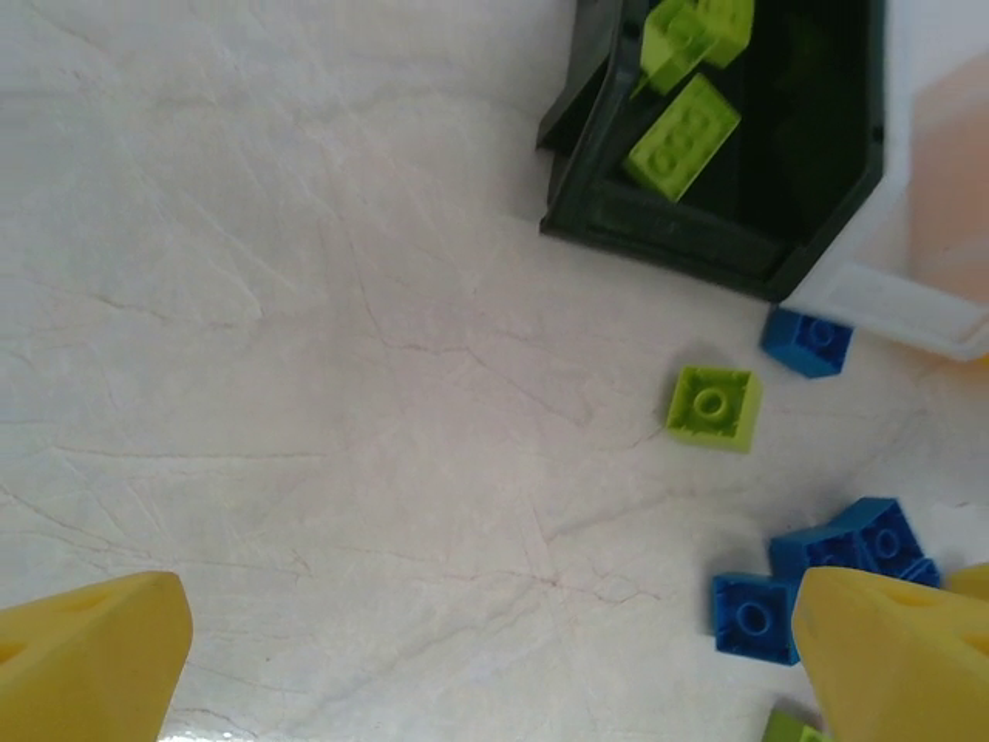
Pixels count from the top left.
Is my hand over to the right of the black bin at (727, 155)?
A) Yes B) No
Answer: B
Please state how far the green brick at (714, 405) has to travel left/right, up/down and forward/back, in directions relative to the camera, to get to the black bin at (727, 155).
A) 24 millimeters left, 126 millimeters up, 44 millimeters forward B) 24 millimeters right, 126 millimeters down, 44 millimeters forward C) 24 millimeters right, 126 millimeters up, 44 millimeters forward D) 24 millimeters left, 126 millimeters down, 44 millimeters forward
Answer: C
